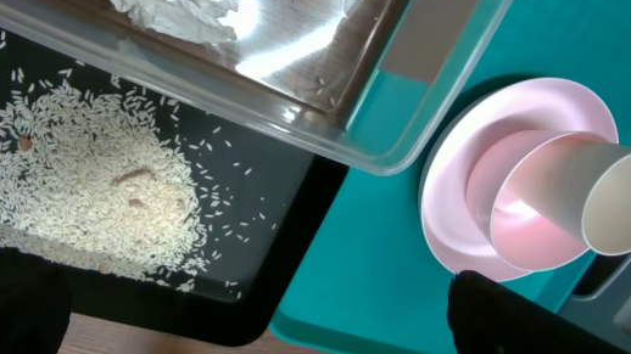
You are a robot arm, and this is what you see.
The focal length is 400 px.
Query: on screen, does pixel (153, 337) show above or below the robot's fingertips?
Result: Below
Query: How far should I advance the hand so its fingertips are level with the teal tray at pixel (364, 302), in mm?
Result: 196 millimetres
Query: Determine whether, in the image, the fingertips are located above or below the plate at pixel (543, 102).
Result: Below
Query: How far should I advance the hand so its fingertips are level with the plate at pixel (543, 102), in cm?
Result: 23.9 centimetres
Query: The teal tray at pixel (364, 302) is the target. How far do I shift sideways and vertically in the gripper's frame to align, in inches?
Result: 3.8 inches to the right and 8.7 inches down
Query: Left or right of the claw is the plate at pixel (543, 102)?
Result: Right
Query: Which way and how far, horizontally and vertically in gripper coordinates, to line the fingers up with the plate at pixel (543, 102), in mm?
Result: 234 millimetres to the right and 39 millimetres down
